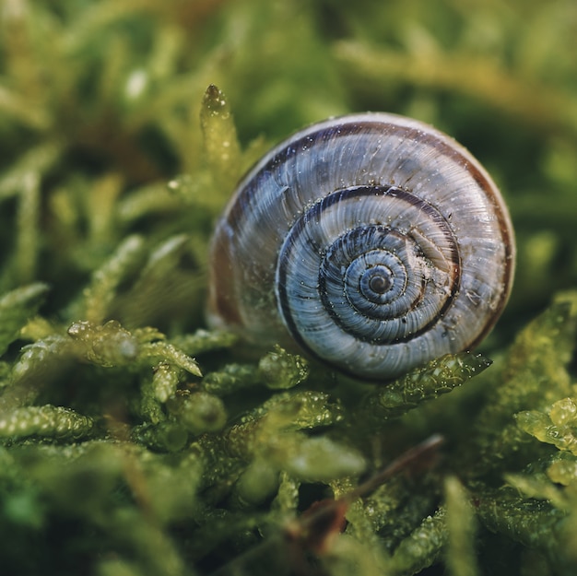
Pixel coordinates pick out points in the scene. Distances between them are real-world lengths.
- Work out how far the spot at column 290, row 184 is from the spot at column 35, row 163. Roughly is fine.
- Approximately 2 cm.
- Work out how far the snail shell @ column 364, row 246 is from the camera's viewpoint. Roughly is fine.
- I'd say 5 cm.
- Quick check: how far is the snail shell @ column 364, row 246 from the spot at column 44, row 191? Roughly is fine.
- It's about 3 cm.
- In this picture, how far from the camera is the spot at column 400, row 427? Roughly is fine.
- The spot at column 400, row 427 sits about 5 cm away.
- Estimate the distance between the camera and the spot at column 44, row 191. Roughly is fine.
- Maybe 6 cm.
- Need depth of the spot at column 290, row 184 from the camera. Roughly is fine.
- About 5 cm from the camera.
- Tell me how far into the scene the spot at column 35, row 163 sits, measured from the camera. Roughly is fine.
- I'd estimate 6 cm.
